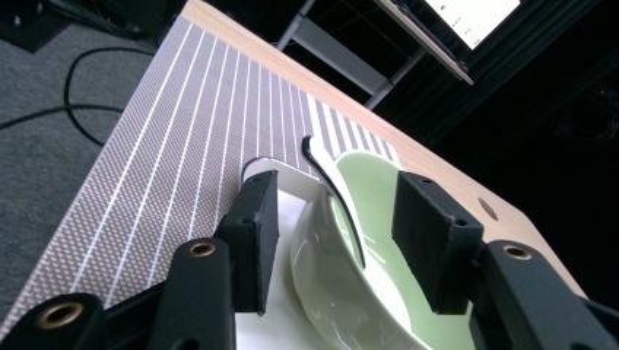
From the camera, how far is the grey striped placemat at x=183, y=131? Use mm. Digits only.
207

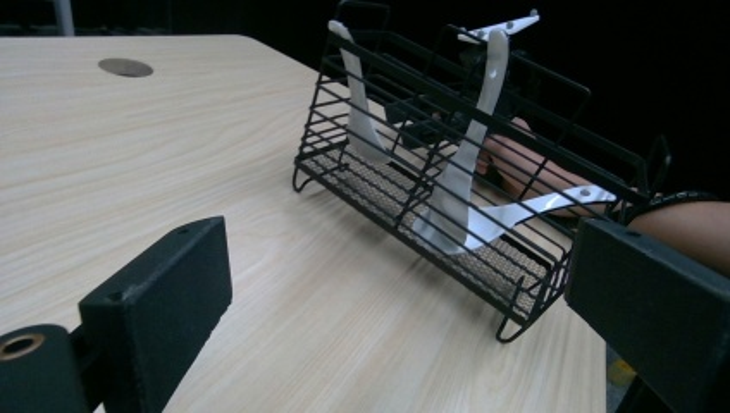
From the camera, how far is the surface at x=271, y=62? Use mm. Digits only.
540

